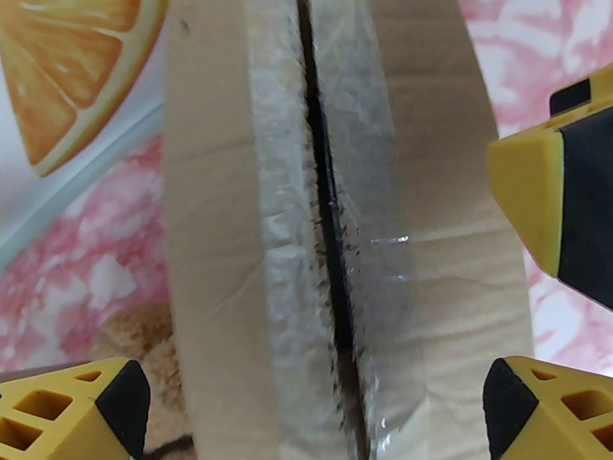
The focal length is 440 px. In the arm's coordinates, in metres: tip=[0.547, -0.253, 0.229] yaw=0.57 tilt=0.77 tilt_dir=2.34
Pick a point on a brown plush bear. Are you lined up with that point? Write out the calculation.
Brown plush bear: pixel (138, 333)
Spot straight below the gripper: (318, 348)
Error right in the picture ~ -0.114 m
Error up in the picture ~ -0.009 m, ignoring height (the point only appears above the landing spot because of the viewpoint)
Picture right, in the arm's axes = (cos(yaw), sin(yaw)) = (cos(0.57), sin(0.57)) = (0.842, 0.540)
Picture up, in the arm's axes = (-sin(yaw), cos(yaw)) = (-0.540, 0.842)
Move = error right * picture right + error up * picture up = -0.114 * (0.842, 0.540) + (-0.009) * (-0.540, 0.842) = (-0.091, -0.069) m
Goal = tip + move = (0.547, -0.253) + (-0.091, -0.069) = (0.456, -0.322) m
Length of the move = sqrt((-0.091)**2 + (-0.069)**2) = 0.114 m
Lined up (within 0.02 m)? 0.114 >= 0.02, so no
